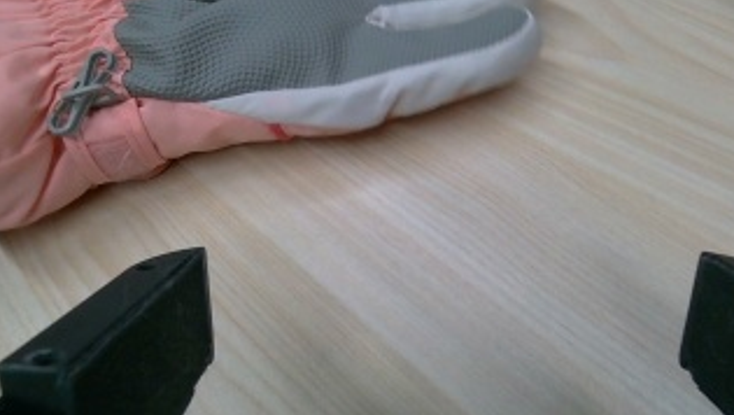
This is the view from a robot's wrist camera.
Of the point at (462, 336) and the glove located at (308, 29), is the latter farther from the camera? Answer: Yep
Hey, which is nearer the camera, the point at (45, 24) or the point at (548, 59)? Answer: Measured from the camera, the closer of the point at (45, 24) and the point at (548, 59) is the point at (45, 24).
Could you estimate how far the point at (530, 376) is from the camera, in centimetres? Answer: The estimated depth of the point at (530, 376) from the camera is 12.2 cm.
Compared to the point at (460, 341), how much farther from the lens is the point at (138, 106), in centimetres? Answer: The distance from the camera to the point at (138, 106) exceeds that to the point at (460, 341) by 2.7 cm.
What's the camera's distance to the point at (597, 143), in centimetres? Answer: The point at (597, 143) has a depth from the camera of 15.8 cm.
